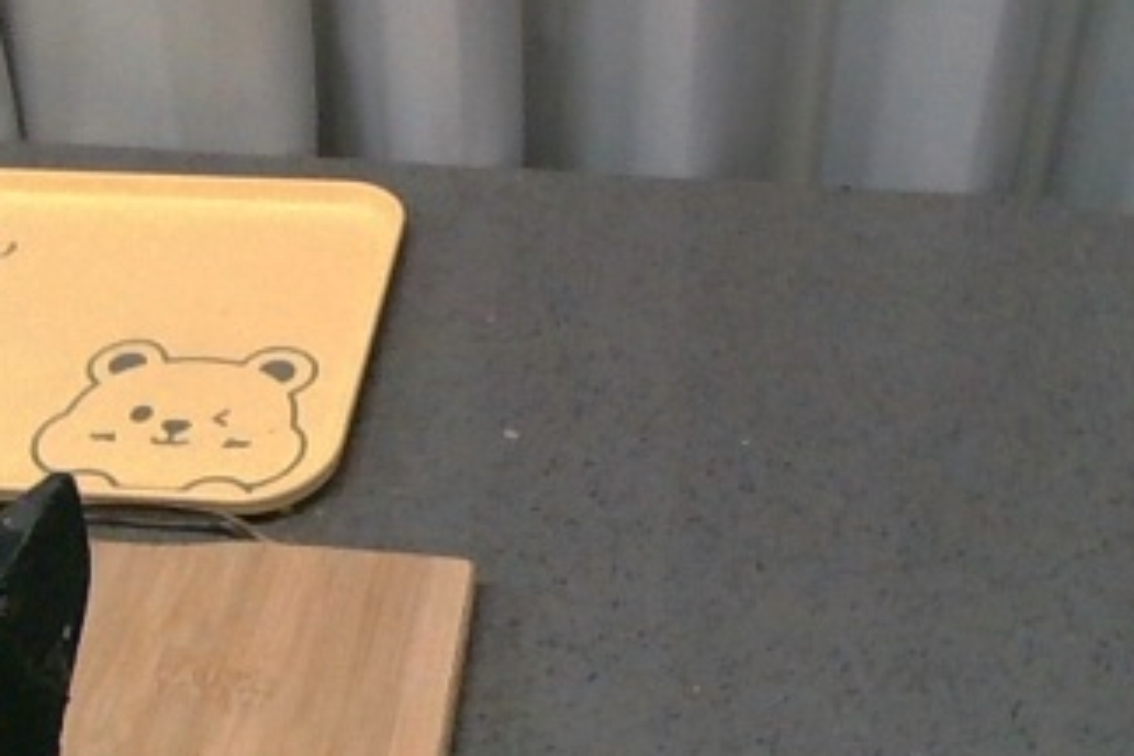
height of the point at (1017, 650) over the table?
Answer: 0.0 inches
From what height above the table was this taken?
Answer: 13.9 inches
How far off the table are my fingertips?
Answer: 11.1 inches
